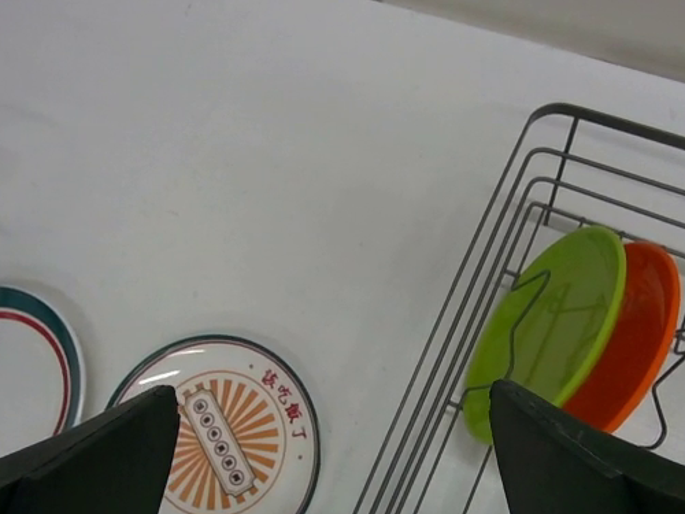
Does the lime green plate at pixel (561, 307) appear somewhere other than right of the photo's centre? No
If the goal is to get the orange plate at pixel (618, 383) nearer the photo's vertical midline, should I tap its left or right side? Right
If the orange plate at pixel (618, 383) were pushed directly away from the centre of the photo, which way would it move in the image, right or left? Right
